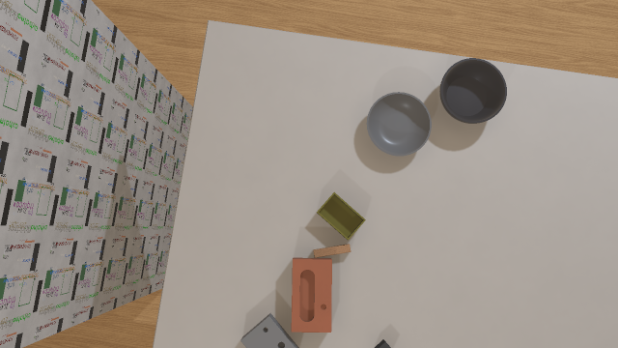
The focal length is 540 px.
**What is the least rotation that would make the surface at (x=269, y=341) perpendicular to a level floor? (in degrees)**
Roughly 90 deg.

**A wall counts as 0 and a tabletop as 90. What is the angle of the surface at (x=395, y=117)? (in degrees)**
Roughly 90 deg.

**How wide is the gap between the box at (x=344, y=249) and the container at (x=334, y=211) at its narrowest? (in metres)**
Roughly 0.007 meters.

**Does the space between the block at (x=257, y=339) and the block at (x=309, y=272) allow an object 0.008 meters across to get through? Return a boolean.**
True

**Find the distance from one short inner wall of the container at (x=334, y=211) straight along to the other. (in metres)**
Roughly 0.067 meters.

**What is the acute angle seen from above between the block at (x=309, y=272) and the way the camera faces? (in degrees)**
Roughly 1 deg.

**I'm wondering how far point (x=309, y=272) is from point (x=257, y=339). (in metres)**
Roughly 0.140 meters.

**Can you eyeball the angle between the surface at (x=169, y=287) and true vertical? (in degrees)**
Roughly 89 deg.

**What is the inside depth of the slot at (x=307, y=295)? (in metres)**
Roughly 0.014 meters.

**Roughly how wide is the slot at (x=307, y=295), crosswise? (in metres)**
Roughly 0.024 meters.

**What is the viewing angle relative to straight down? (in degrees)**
Roughly 6 deg.

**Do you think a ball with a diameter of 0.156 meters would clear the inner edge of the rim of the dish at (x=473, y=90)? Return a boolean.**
False

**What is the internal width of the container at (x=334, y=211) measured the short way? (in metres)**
Roughly 0.041 meters.

